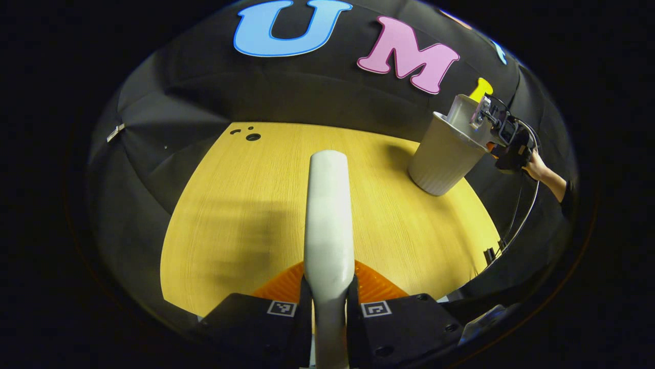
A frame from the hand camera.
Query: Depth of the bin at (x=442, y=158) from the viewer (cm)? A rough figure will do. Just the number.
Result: 37
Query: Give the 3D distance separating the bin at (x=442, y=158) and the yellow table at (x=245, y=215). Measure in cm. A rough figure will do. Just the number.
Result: 51
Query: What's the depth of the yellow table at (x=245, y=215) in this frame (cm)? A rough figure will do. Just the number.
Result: 30
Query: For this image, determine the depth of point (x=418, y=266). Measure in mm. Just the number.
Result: 282
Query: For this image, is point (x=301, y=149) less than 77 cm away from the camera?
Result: Yep.
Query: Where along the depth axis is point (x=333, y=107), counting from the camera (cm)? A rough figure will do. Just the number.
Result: 53
